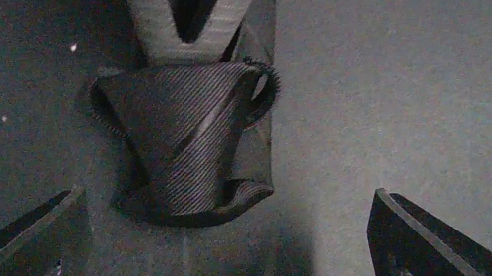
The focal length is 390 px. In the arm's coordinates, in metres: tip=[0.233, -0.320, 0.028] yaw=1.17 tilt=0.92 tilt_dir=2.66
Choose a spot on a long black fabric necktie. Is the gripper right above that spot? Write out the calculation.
Long black fabric necktie: pixel (182, 117)
Spot straight below the gripper: (227, 219)
Offset right in the image ≈ -0.013 m
Offset up in the image ≈ 0.022 m
Image right, in the arm's axes = (cos(yaw), sin(yaw)) = (cos(1.17), sin(1.17)) = (0.390, 0.921)
Image up, in the arm's axes = (-sin(yaw), cos(yaw)) = (-0.921, 0.390)
Move = offset right × image right + offset up × image up = -0.013 × (0.390, 0.921) + 0.022 × (-0.921, 0.390) = (-0.025, -0.003) m
Goal = tip + move = (0.233, -0.320) + (-0.025, -0.003) = (0.208, -0.323) m
Distance to move = √((-0.025)² + (-0.003)²) = 0.025 m
Lined up (within 0.02 m)? 0.025 ≥ 0.02, so no
